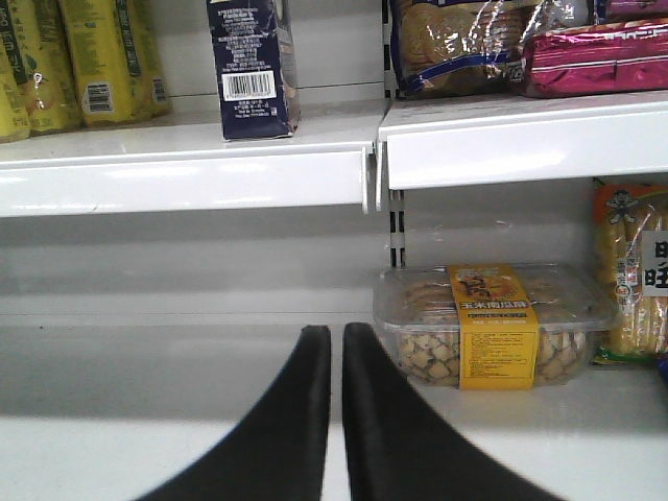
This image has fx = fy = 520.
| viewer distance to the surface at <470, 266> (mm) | 619 |
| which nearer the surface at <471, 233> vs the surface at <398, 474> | surface at <398, 474> |
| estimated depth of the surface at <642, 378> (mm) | 537 |
